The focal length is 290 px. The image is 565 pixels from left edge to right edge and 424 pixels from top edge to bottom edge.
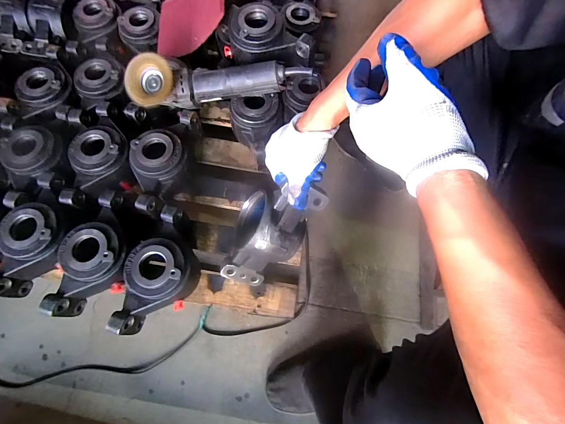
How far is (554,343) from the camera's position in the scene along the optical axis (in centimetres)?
16.7

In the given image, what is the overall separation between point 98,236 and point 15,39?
574mm

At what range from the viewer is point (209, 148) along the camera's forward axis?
68.0cm

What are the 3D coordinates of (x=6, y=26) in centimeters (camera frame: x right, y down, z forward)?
(-64.5, -43.2, 68.3)

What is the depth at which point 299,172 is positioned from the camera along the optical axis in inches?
16.64

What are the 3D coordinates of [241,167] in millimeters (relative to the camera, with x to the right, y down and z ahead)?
(-94, -103, 673)

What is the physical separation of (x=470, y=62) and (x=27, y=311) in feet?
3.151

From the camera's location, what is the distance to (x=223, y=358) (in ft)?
2.067

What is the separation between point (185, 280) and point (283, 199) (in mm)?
227

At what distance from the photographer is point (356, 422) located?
221mm

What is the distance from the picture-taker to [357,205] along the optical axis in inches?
29.16

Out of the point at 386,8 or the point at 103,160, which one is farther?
the point at 386,8

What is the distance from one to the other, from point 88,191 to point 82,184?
17 mm

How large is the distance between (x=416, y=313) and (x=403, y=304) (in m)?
0.035

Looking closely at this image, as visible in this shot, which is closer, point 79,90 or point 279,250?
point 279,250

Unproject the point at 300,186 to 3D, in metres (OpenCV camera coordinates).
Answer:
(0.027, -0.038, 0.427)

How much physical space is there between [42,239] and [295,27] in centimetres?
68.0

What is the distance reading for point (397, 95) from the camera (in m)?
0.235

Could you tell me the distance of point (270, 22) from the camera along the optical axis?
1.846 ft

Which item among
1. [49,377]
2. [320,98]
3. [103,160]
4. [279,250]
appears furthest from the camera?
[49,377]

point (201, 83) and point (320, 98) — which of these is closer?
point (320, 98)

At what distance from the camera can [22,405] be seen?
598 mm

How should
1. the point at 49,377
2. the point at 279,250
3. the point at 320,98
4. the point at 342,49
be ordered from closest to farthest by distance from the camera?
the point at 320,98 < the point at 279,250 < the point at 49,377 < the point at 342,49
